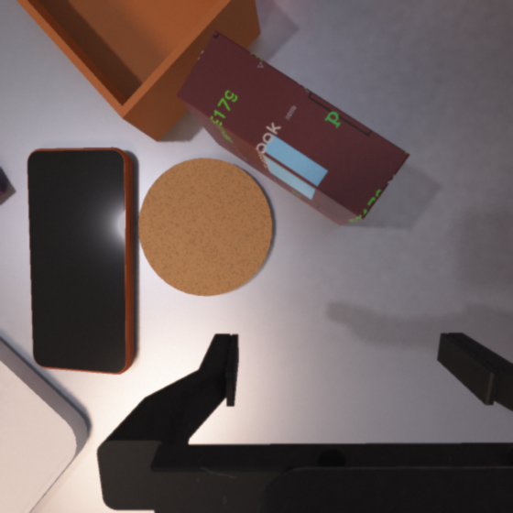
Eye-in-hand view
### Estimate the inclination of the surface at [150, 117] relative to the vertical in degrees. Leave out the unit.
0

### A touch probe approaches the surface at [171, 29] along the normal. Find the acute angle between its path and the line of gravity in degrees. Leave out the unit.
0

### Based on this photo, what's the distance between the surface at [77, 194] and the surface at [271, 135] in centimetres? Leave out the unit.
14.1

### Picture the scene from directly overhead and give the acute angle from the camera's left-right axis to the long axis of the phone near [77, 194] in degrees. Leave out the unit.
89

